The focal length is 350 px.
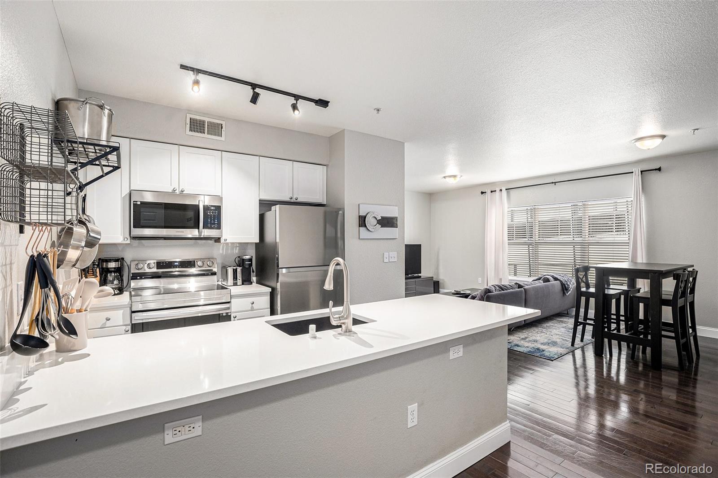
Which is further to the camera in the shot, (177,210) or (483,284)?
(483,284)

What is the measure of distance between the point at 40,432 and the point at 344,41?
7.44 feet

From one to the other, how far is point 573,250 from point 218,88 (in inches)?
243

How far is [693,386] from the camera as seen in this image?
3.13 metres

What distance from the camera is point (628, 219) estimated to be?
18.0 ft

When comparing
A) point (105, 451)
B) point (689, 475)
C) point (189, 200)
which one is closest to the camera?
point (105, 451)

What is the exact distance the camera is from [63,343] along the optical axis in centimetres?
140

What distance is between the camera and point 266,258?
3715 mm

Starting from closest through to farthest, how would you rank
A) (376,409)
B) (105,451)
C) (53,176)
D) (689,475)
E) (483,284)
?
(105,451)
(53,176)
(376,409)
(689,475)
(483,284)

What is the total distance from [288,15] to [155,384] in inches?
75.0

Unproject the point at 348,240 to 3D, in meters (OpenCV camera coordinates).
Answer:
(-0.12, 0.01, 3.86)

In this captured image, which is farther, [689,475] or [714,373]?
[714,373]

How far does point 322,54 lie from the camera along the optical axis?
7.59 ft

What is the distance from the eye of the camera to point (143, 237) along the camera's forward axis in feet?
10.3

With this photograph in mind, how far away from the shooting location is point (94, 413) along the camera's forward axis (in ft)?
3.14

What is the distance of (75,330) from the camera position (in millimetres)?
1346

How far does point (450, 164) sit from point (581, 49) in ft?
10.9

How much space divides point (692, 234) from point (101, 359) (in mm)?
6599

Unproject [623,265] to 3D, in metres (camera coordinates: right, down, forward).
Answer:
(3.14, 0.32, 4.13)

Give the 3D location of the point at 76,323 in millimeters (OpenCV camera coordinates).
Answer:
(-1124, 335, 1388)

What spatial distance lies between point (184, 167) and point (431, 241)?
6580 millimetres

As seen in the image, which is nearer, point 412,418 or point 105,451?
point 105,451

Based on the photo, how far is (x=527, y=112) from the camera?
3.32 m
